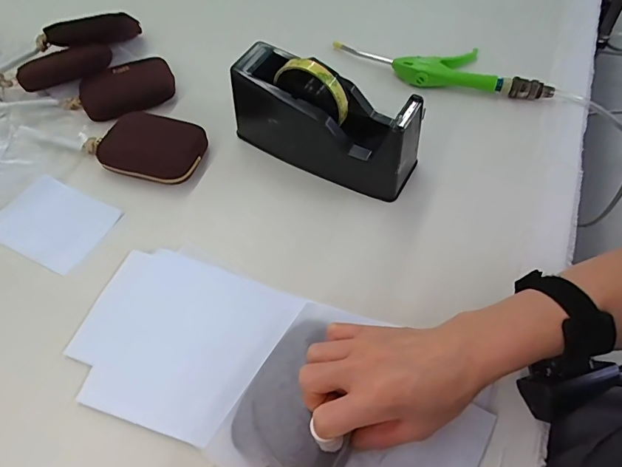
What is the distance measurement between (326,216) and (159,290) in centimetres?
18.8

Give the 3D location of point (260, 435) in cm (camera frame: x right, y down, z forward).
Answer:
(-3.6, 14.3, 29.4)

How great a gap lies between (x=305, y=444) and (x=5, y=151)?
18.32 inches

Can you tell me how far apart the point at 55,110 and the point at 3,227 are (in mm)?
171

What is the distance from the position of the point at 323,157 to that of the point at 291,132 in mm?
42

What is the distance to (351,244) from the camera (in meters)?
0.456

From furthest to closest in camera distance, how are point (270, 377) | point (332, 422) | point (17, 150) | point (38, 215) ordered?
1. point (17, 150)
2. point (38, 215)
3. point (270, 377)
4. point (332, 422)

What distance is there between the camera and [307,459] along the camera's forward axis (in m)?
0.289

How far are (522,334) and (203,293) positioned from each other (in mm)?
269

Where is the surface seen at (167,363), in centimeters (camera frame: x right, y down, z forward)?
(-12.5, 11.3, 36.0)

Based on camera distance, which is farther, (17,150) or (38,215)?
(17,150)

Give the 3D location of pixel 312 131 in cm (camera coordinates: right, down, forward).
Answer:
(0.1, -10.1, 41.4)

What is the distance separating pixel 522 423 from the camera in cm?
32.2

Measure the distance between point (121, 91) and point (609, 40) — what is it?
1.914m

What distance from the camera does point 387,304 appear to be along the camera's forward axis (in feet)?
1.483

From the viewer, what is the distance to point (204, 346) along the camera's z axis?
36.9cm

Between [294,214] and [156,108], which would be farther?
[156,108]

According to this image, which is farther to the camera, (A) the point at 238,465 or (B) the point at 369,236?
(B) the point at 369,236

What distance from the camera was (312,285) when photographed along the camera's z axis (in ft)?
1.520

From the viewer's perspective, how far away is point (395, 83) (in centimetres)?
53.7

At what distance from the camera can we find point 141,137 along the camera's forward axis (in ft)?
1.517

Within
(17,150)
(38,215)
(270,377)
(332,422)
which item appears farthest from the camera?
(17,150)

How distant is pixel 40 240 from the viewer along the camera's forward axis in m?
0.423
